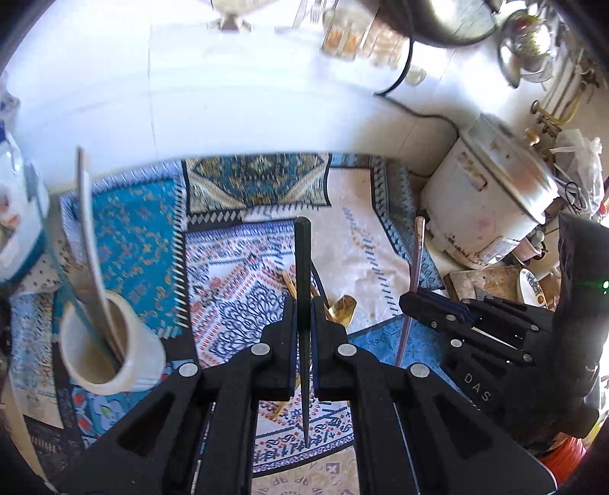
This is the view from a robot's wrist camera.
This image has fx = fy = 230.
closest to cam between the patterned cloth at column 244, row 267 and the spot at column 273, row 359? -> Between the spot at column 273, row 359 and the patterned cloth at column 244, row 267, the nearer to the camera turns out to be the spot at column 273, row 359.
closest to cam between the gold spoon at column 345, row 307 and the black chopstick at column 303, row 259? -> Between the black chopstick at column 303, row 259 and the gold spoon at column 345, row 307, the nearer to the camera turns out to be the black chopstick.
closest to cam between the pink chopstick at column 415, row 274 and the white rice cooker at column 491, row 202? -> Between the white rice cooker at column 491, row 202 and the pink chopstick at column 415, row 274, the nearer to the camera turns out to be the pink chopstick.
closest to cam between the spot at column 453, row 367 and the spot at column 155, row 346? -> Between the spot at column 155, row 346 and the spot at column 453, row 367, the nearer to the camera turns out to be the spot at column 453, row 367.
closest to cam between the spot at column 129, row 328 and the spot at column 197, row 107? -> Between the spot at column 197, row 107 and the spot at column 129, row 328, the nearer to the camera turns out to be the spot at column 129, row 328.
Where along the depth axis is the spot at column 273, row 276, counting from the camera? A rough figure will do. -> The distance from the camera to the spot at column 273, row 276 is 302 mm.
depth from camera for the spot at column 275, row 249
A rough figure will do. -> The spot at column 275, row 249 is at a depth of 325 mm.
